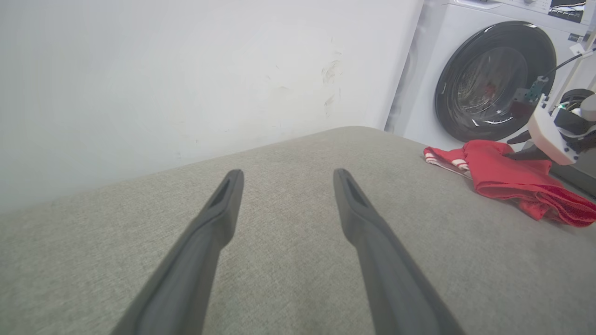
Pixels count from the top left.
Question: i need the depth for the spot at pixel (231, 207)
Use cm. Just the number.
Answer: 8.4

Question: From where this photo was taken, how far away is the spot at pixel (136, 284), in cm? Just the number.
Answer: 14.6

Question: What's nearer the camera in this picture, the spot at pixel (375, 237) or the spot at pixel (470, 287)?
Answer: spot at pixel (375, 237)

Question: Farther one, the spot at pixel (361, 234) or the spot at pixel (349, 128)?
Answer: spot at pixel (349, 128)

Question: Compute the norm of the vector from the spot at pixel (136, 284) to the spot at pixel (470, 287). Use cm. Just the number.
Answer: 24.7

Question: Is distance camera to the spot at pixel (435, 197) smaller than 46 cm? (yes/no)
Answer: Yes.

